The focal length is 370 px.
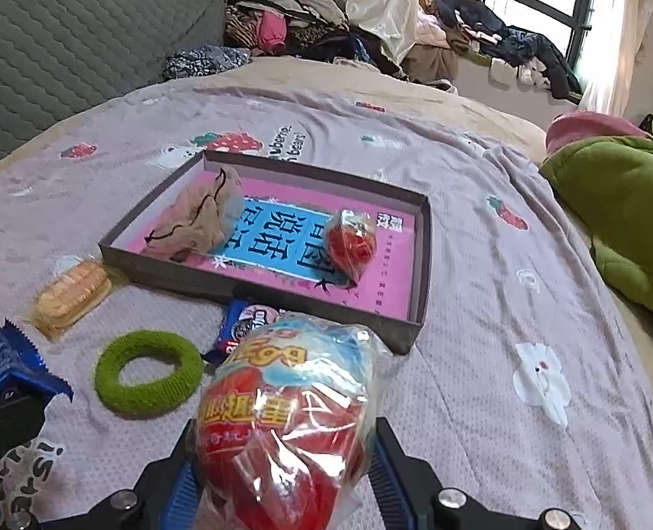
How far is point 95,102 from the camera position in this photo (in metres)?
0.835

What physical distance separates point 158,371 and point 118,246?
15.6 centimetres

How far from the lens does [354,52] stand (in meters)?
1.703

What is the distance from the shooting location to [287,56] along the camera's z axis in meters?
1.617

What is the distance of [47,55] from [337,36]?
1.389 metres

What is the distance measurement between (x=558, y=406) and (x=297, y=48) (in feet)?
5.956

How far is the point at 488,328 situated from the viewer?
1.086ft

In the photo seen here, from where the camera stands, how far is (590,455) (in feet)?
0.742

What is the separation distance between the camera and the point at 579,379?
29.6 centimetres

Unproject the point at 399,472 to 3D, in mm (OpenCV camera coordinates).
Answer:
(19, 49, 79)

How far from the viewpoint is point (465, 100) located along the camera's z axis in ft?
4.336

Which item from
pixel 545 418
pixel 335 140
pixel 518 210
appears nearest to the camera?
pixel 545 418

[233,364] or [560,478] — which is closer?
[233,364]

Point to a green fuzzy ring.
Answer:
[148, 372]

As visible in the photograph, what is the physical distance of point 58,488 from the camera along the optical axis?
0.151 meters

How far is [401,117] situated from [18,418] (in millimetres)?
899

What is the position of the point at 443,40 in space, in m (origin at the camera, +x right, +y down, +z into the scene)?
(0.820, -1.560, 2.128)

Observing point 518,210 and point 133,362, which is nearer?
point 133,362
